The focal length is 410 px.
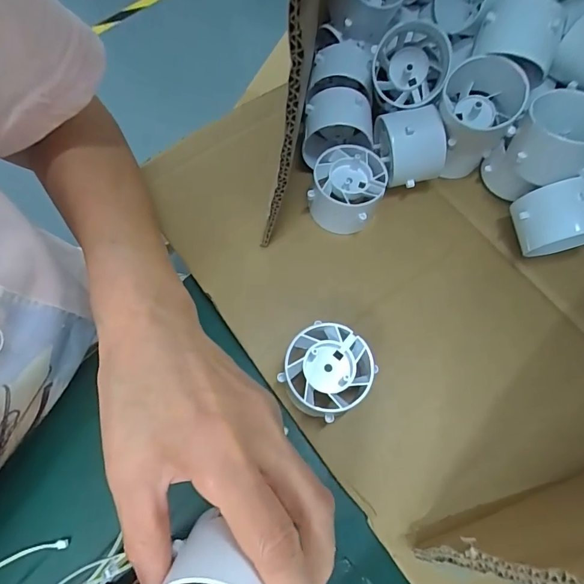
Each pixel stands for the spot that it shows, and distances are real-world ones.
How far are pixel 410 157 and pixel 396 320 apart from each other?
10.8cm

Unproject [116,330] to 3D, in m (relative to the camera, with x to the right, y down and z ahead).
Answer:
(-0.077, 0.017, 0.181)

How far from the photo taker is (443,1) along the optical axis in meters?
0.303

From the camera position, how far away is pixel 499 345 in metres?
0.267

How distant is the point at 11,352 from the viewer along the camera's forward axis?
0.614 feet

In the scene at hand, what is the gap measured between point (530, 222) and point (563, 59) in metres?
0.110

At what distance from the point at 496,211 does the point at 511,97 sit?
0.077m

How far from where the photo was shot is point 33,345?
197 millimetres

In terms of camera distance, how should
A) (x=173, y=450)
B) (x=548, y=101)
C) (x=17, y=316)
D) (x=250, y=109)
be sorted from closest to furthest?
(x=173, y=450), (x=17, y=316), (x=548, y=101), (x=250, y=109)

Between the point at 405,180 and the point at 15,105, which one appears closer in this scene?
the point at 15,105

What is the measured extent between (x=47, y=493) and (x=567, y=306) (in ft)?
1.139

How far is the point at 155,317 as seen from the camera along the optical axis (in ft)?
0.615

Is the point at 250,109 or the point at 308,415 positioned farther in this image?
the point at 250,109

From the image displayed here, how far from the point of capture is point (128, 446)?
160 mm

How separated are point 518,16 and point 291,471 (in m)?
0.277

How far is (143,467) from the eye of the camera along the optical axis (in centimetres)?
15.8

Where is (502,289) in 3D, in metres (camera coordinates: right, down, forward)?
(0.143, -0.002, 0.281)

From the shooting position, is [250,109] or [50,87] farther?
[250,109]

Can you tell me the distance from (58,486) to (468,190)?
0.337m

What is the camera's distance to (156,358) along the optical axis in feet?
0.557

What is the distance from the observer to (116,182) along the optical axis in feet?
0.816

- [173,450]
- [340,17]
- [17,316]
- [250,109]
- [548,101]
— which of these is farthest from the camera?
[250,109]

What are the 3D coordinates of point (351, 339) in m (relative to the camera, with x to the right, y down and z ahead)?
(0.034, 0.027, 0.233)
